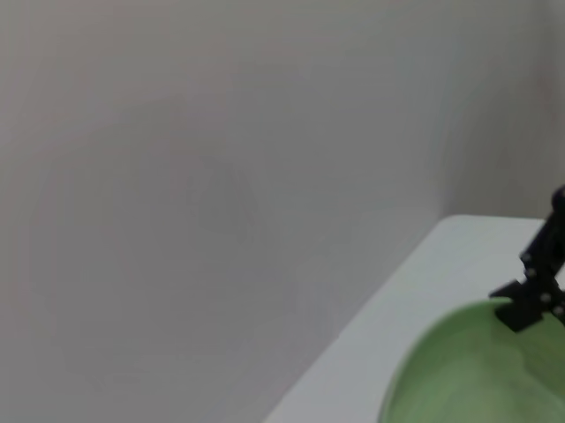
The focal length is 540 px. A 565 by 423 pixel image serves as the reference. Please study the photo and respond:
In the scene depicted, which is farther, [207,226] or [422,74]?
[422,74]

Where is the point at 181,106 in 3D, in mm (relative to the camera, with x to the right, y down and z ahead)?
(-90, -102, 508)

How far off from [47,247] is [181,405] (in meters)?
0.220

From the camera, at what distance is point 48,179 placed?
42.7 cm

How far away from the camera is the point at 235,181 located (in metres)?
0.565

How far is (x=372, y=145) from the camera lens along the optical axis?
733 millimetres

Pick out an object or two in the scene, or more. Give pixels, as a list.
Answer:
- plate (478, 369)

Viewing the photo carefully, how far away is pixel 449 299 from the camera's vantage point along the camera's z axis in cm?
72.0

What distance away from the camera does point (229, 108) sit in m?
0.549

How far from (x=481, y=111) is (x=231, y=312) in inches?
24.42

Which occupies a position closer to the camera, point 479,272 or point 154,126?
point 154,126

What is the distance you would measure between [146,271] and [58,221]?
9.7 centimetres

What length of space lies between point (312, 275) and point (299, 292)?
28mm

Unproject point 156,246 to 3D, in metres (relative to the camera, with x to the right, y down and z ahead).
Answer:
(-0.112, 0.031, 0.504)

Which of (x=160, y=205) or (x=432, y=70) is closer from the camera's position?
(x=160, y=205)

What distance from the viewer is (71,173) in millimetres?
439

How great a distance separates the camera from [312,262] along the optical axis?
0.668m

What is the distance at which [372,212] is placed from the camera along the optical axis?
29.57 inches
